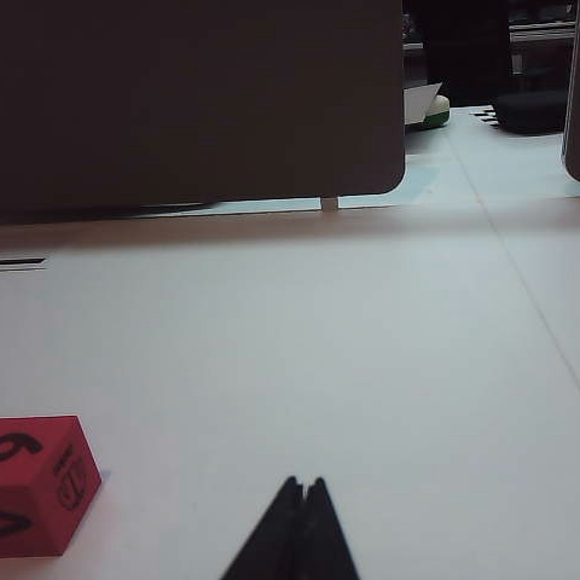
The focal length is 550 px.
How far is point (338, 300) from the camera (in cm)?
51.2
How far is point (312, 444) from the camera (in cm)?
34.3
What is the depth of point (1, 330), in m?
0.498
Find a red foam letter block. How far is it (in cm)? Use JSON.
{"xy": [32, 471], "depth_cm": 26.5}
